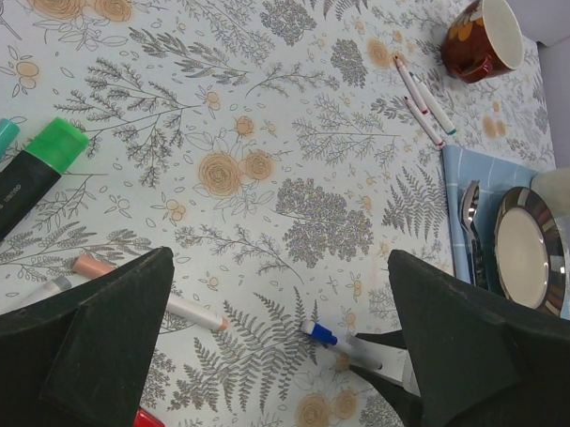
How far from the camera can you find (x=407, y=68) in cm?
50.2

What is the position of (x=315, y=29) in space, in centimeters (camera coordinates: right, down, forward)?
(3.4, -20.9, 41.6)

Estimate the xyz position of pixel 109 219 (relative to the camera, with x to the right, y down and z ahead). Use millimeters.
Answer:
(-129, 4, 270)

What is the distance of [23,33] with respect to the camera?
256 millimetres

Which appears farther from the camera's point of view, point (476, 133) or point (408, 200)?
point (476, 133)

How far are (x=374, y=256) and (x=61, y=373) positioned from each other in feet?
1.209

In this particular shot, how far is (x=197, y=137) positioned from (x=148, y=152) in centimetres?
4.5

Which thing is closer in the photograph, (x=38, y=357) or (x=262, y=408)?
(x=38, y=357)

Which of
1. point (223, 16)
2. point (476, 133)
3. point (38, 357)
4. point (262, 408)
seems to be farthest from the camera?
point (476, 133)

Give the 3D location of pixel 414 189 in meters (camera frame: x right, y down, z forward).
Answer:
(0.166, -0.031, 0.470)

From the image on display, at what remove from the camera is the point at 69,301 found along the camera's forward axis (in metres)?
0.089

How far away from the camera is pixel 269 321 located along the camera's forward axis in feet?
1.081

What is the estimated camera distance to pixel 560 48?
0.783 metres

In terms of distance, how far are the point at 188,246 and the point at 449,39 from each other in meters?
0.481

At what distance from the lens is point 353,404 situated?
36.7 centimetres

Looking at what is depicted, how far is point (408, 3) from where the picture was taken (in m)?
0.528

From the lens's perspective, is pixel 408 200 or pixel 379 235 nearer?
pixel 379 235

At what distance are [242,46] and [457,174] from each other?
341 millimetres

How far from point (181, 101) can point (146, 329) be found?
239 millimetres

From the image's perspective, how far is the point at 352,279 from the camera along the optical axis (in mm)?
390

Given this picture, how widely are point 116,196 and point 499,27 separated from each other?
21.36 inches

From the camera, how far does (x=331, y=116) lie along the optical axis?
1.341 feet

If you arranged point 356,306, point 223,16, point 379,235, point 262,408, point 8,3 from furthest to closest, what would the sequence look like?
point 379,235, point 356,306, point 223,16, point 262,408, point 8,3
